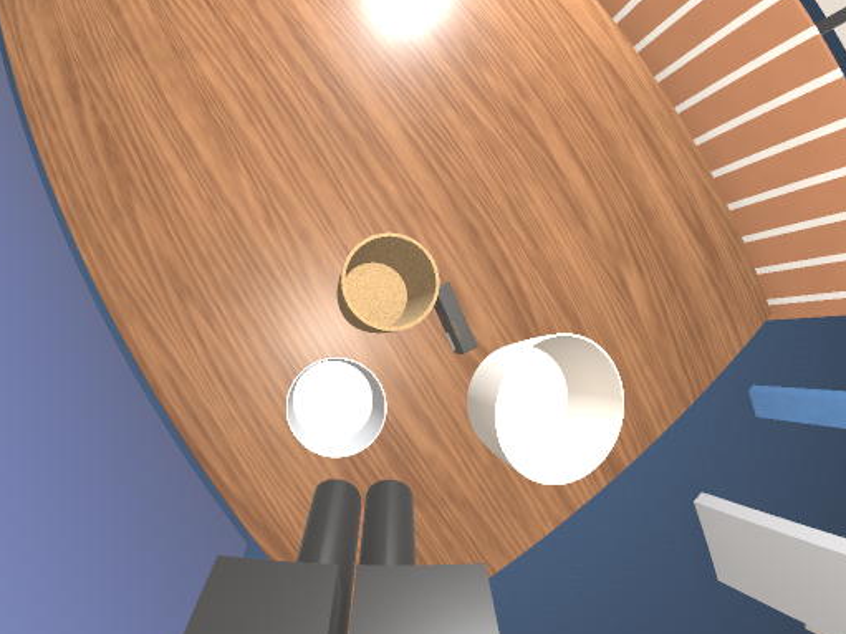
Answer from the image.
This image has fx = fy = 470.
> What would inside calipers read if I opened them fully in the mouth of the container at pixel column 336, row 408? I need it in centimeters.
About 8 cm
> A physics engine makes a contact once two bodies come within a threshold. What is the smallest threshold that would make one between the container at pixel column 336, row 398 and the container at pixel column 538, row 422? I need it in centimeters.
About 9 cm
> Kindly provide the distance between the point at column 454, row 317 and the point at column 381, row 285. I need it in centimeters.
About 8 cm
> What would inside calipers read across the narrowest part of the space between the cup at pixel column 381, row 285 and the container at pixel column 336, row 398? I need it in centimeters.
About 3 cm
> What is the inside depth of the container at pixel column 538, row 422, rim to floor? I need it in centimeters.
About 9 cm
